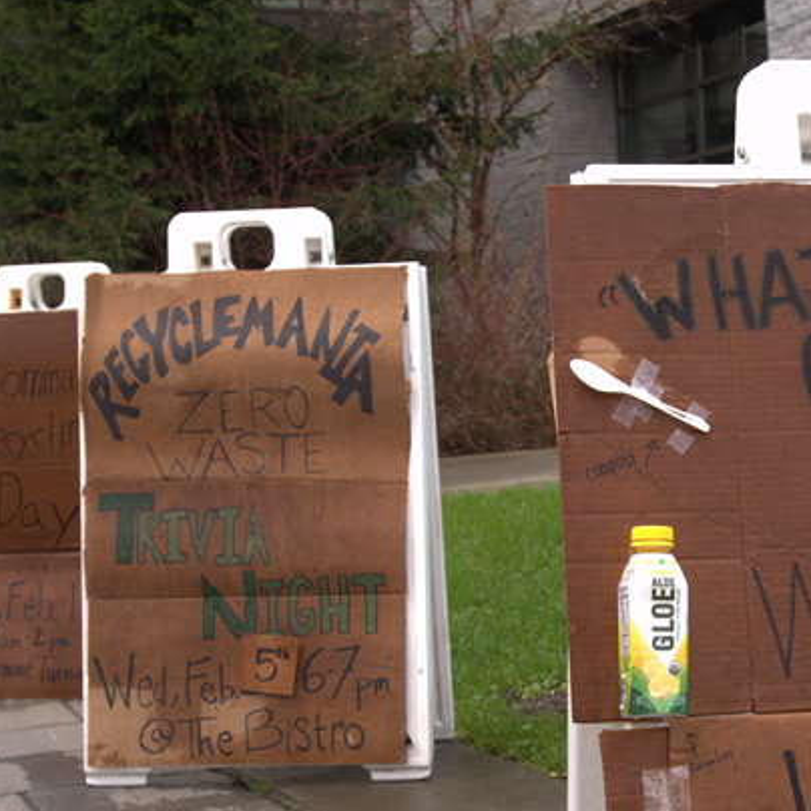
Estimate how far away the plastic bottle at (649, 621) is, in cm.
230.5
